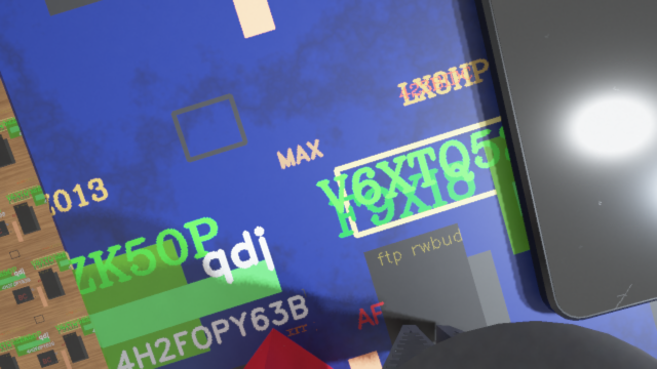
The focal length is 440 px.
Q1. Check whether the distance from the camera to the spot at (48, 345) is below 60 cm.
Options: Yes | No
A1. No

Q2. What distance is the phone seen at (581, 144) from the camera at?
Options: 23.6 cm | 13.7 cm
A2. 13.7 cm

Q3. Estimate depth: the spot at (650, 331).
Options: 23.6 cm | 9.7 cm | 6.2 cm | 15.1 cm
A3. 15.1 cm

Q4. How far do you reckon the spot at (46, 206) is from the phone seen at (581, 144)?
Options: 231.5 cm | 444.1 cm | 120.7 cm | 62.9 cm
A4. 120.7 cm

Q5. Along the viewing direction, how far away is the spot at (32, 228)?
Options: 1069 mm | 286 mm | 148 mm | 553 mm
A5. 1069 mm

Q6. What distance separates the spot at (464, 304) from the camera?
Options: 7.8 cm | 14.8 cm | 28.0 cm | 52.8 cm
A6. 14.8 cm

